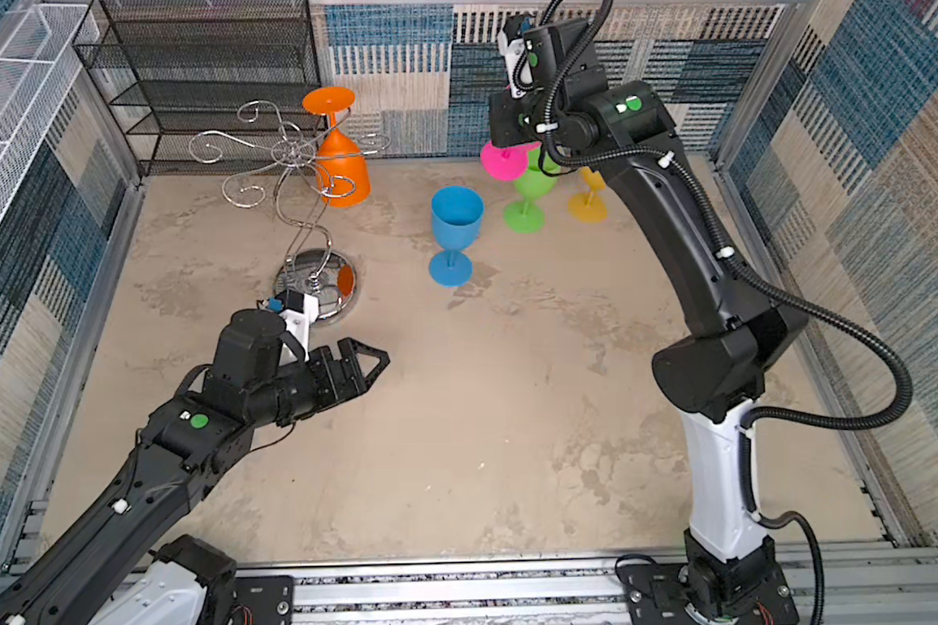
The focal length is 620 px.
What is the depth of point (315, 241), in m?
0.932
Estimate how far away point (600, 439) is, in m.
0.887
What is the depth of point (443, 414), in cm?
90.6
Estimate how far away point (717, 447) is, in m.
0.593
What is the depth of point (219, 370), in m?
0.603
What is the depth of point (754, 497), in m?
0.622
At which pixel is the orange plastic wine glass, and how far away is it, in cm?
(343, 175), 93.6 cm
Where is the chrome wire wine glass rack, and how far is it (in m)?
(296, 158), 0.797 m
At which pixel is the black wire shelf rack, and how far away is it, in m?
(192, 82), 1.122 m
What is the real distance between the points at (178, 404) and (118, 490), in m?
0.092
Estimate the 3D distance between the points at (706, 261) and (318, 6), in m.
0.747
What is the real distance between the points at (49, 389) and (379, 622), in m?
0.617
